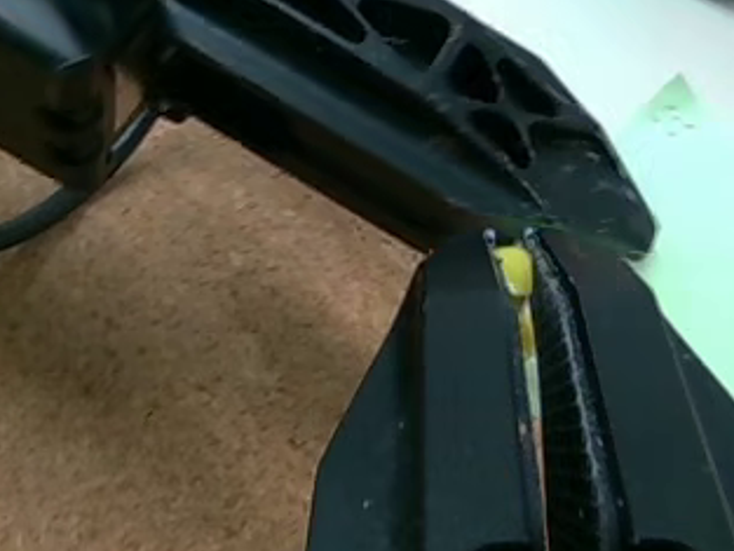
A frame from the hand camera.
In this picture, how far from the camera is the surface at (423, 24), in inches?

4.9 in.

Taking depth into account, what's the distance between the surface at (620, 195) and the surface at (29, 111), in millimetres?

80 mm.

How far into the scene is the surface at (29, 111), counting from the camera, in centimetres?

11.7 cm.

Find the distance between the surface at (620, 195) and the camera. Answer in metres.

0.128 m.

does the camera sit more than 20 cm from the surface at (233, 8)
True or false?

False.

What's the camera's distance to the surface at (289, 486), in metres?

0.182 m.

